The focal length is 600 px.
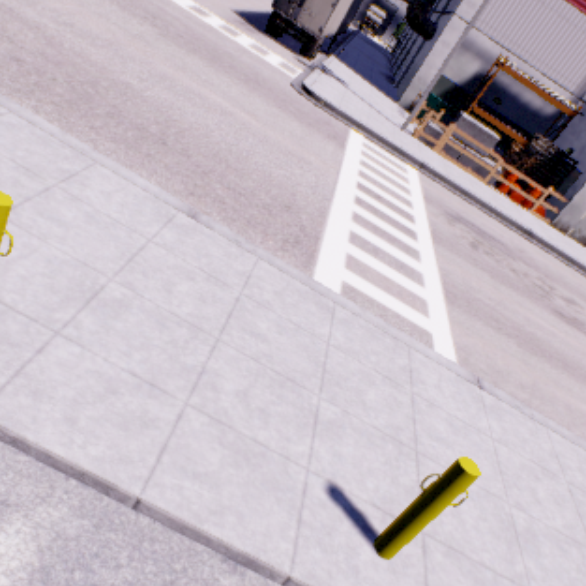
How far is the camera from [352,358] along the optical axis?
780 centimetres

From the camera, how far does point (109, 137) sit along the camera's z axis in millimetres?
10212

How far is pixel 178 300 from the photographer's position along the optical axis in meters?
6.73

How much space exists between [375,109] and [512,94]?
997 centimetres

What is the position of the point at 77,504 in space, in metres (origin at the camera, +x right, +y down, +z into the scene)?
(-1.55, 1.53, 4.08)

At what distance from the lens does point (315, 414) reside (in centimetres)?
630

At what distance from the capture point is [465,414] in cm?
819

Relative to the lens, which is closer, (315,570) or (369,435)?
(315,570)

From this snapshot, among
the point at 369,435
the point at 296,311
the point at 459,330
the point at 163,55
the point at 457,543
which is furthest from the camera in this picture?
the point at 163,55

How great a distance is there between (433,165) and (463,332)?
45.7 feet

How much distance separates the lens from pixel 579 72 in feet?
109

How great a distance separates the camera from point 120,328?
5.76m

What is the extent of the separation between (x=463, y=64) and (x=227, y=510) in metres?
33.4

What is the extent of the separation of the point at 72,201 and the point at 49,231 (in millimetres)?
895

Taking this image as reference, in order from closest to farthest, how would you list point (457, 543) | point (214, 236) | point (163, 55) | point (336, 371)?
point (457, 543) < point (336, 371) < point (214, 236) < point (163, 55)

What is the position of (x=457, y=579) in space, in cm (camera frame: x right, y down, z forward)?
(152, 267, 534)

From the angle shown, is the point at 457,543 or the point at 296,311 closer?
the point at 457,543

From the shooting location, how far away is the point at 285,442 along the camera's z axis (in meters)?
5.65

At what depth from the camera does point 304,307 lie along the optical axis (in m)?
8.24

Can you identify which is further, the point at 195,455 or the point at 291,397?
the point at 291,397

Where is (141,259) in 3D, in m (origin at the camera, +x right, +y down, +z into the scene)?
(-1.79, -0.36, 7.03)

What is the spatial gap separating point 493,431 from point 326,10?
26.2m

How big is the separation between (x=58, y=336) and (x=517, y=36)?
33.4 m
